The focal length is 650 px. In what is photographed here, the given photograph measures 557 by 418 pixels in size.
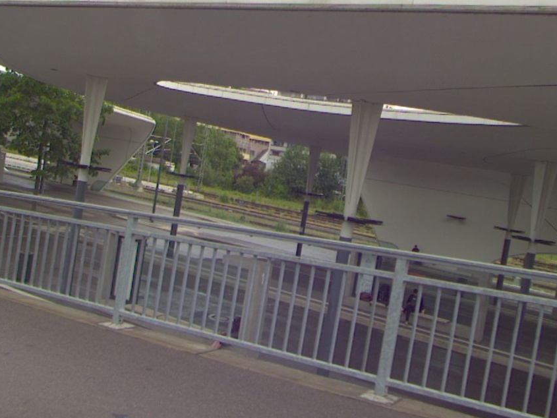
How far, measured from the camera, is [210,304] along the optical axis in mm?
5276

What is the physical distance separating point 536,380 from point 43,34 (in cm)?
1723

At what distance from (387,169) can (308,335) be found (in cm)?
2782

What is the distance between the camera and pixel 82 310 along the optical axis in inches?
748

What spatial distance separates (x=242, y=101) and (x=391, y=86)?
13.9m

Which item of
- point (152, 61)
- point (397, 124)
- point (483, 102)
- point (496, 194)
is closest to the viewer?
point (483, 102)

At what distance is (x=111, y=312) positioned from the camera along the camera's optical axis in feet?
62.1

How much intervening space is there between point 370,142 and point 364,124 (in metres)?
0.43

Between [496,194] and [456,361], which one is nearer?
[456,361]

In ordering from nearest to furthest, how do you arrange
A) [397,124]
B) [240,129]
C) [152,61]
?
[152,61], [397,124], [240,129]

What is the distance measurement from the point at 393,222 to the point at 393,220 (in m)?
0.14

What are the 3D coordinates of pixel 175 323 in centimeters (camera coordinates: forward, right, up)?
(1771, -279, -300)

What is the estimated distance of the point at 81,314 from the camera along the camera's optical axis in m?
18.6

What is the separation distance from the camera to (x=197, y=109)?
2837 centimetres

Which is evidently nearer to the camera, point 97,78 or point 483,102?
point 483,102

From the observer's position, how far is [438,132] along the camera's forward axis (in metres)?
23.5

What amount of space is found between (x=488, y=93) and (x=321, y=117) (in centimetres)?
1409

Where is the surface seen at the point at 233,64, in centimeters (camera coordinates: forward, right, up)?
(1426, -99, 303)

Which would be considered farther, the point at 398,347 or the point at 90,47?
the point at 398,347

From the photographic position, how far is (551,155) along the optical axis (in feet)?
71.0

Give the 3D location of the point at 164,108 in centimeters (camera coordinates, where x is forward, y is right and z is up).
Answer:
(2899, -508, 430)

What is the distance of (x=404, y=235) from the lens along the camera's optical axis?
47.3 metres

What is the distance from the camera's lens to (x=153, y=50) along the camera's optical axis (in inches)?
583
